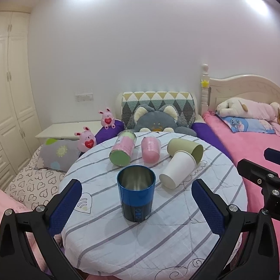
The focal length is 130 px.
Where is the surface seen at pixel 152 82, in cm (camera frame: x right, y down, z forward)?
(12.3, -55.8, 120.5)

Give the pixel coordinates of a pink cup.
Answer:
(150, 148)

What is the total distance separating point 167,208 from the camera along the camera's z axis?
0.854 ft

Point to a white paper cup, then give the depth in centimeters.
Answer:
(179, 170), 30.2 centimeters

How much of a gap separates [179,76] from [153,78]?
25.2cm

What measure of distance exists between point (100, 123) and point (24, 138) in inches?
45.97

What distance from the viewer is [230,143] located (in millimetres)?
742

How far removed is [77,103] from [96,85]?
334 mm

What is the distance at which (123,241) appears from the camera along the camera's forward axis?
0.195m

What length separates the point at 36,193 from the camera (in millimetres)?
734

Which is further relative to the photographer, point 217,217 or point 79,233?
point 79,233

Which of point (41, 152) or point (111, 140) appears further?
point (41, 152)

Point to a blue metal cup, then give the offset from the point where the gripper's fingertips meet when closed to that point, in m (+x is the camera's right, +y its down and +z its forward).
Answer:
(136, 192), offset (-0.001, 0.044, 0.061)

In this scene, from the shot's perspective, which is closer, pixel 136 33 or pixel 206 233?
pixel 206 233

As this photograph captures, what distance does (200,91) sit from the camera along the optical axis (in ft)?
3.840

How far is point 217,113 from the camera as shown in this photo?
3.690ft

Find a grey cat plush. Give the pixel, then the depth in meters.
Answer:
(156, 122), 1.016 meters

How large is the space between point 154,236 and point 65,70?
5.501 ft

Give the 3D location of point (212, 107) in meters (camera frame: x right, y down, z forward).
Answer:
(0.747, -0.338, 1.189)

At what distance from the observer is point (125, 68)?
3.835ft

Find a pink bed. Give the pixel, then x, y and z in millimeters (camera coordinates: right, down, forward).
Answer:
(246, 148), at (698, 56, 660)

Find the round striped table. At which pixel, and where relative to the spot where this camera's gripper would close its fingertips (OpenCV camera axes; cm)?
(160, 241), offset (4.4, 15.1, 6.3)

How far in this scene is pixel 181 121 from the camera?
43.27 inches
